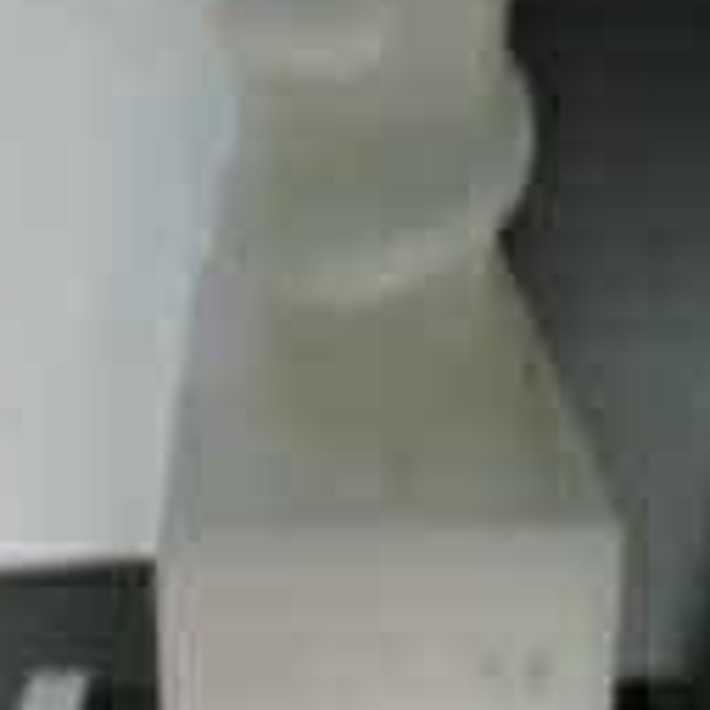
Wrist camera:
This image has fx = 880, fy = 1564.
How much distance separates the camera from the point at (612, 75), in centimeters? 8.9 cm
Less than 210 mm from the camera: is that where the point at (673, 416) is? yes
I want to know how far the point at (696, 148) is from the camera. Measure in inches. 3.6 in
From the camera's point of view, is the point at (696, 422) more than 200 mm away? no
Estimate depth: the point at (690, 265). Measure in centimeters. 9.5 cm
